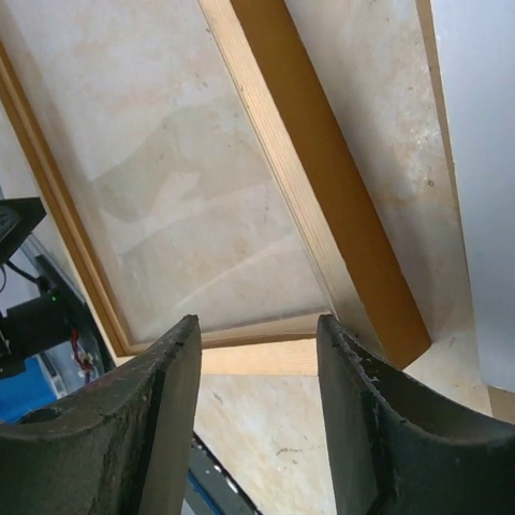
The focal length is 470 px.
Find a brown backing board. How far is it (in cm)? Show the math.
Location: (256, 38)
Endpoints: (283, 192), (353, 161)
Apparent size = √((353 - 283)² + (192 - 161)²) = 77 px
Real size ≈ 2.4 cm
Distance from the camera = focal length × real size / apparent size = 470 × 2.4 / 77 = 14.6 cm
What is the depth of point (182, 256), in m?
0.267
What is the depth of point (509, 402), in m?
0.126
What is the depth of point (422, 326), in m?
0.145
